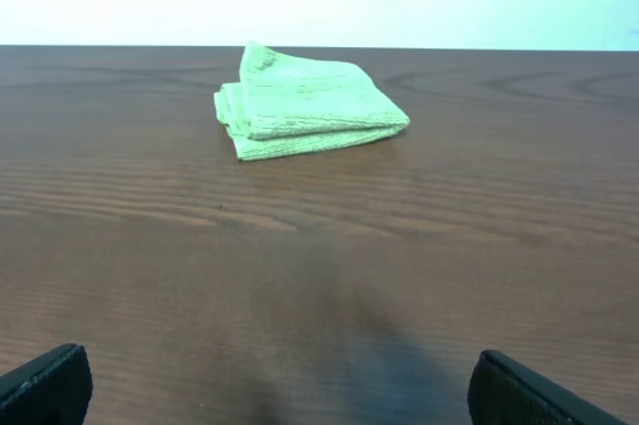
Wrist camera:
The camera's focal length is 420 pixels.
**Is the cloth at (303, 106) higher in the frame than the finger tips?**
Yes

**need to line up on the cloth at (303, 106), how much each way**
Right by 2.4cm / up by 0.2cm

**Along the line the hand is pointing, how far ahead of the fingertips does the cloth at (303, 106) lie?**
~31.0cm

